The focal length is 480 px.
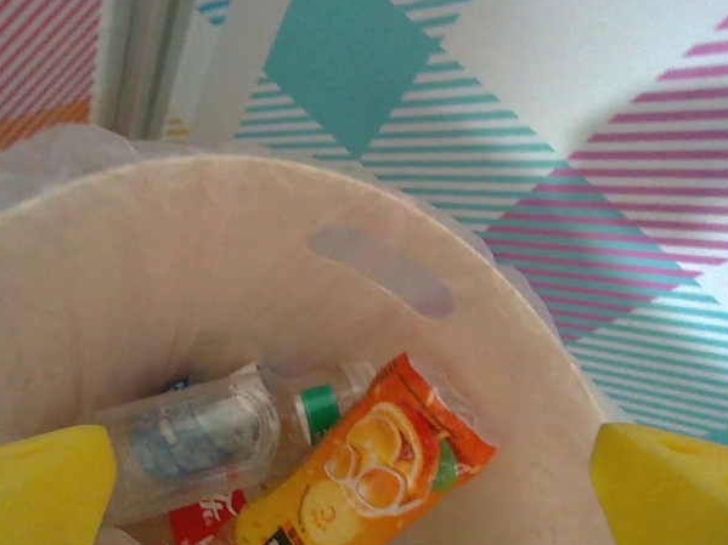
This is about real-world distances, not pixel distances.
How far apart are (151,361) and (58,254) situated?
0.126 metres

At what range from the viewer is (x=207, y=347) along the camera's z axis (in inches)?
10.77

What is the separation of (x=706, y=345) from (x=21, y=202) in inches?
12.25

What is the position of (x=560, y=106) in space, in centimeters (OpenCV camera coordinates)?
(9.5, -8.1, 23.2)

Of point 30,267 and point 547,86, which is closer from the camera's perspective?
point 30,267

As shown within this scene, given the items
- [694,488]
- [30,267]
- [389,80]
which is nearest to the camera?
[694,488]

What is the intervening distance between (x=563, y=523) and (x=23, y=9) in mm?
377

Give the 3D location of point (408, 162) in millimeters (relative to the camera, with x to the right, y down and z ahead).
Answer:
(27, -67, 289)

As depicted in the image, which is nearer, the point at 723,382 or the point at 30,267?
the point at 30,267

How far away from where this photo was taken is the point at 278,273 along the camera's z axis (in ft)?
0.791

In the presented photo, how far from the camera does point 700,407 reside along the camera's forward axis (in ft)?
0.905

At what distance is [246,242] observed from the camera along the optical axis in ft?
0.709

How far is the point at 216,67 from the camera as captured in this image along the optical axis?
1.062 feet

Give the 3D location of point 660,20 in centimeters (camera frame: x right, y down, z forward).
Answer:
(12.2, -10.4, 19.8)

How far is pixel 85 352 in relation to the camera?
0.200 m

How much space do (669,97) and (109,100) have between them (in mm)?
356

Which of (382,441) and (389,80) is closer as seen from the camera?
(382,441)

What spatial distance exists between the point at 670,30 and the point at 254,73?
0.755ft

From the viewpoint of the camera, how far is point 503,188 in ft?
0.878

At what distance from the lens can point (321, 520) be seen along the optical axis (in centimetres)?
21.6

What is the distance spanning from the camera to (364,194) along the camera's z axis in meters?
0.218

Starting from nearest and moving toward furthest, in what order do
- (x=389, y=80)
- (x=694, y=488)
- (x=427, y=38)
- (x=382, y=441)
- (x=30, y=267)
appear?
(x=694, y=488) < (x=30, y=267) < (x=382, y=441) < (x=427, y=38) < (x=389, y=80)

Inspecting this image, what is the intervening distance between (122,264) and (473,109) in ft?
0.615
